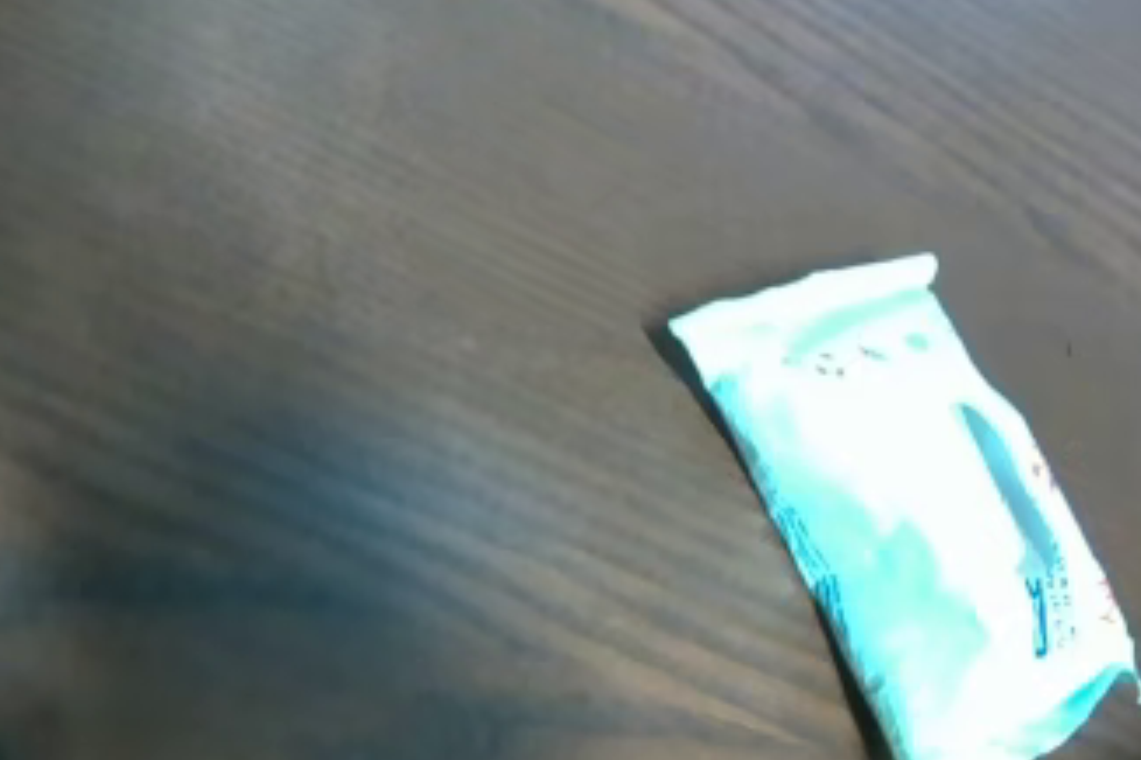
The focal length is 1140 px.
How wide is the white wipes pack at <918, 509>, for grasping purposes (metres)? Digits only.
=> 0.060
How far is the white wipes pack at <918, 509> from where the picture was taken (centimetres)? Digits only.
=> 24.4
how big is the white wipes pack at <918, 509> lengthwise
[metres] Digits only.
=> 0.119
